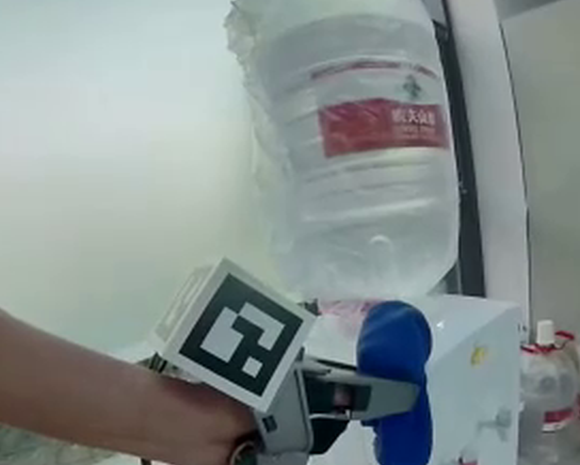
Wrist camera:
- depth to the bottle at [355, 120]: 34.5 cm.
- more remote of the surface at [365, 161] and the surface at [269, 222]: The surface at [269, 222].
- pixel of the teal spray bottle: Teal spray bottle not found.
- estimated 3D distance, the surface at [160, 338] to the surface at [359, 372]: 15.4 cm.
